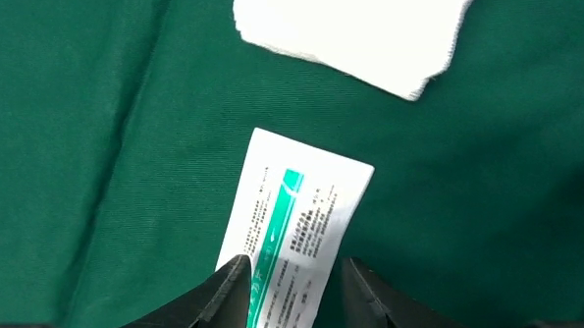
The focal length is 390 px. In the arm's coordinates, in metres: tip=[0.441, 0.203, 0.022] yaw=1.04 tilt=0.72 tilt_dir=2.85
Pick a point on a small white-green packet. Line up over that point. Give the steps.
Small white-green packet: at (303, 231)
Going straight down, the gripper lands at: (293, 252)
Offset right in the image ≈ 0.004 m
Offset up in the image ≈ 0.009 m
Image right, in the arm's axes = (cos(yaw), sin(yaw)) = (cos(1.04), sin(1.04)) = (0.506, 0.862)
Image up, in the arm's axes = (-sin(yaw), cos(yaw)) = (-0.862, 0.506)
Move = offset right × image right + offset up × image up = 0.004 × (0.506, 0.862) + 0.009 × (-0.862, 0.506) = (-0.006, 0.008) m
Goal = tip + move = (0.441, 0.203) + (-0.006, 0.008) = (0.435, 0.211) m
Length of the move = √((-0.006)² + 0.008²) = 0.010 m
Already lined up (within 0.02 m)? 0.010 < 0.02, so yes
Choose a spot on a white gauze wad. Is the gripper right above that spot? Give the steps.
White gauze wad: at (357, 20)
Going straight down, the gripper lands at: (293, 252)
Offset right in the image ≈ 0.024 m
Offset up in the image ≈ 0.085 m
Image right, in the arm's axes = (cos(yaw), sin(yaw)) = (cos(1.04), sin(1.04)) = (0.506, 0.862)
Image up, in the arm's axes = (-sin(yaw), cos(yaw)) = (-0.862, 0.506)
Move = offset right × image right + offset up × image up = 0.024 × (0.506, 0.862) + 0.085 × (-0.862, 0.506) = (-0.061, 0.064) m
Goal = tip + move = (0.441, 0.203) + (-0.061, 0.064) = (0.380, 0.267) m
Length of the move = √((-0.061)² + 0.064²) = 0.088 m
Lined up (within 0.02 m)? 0.088 ≥ 0.02, so no
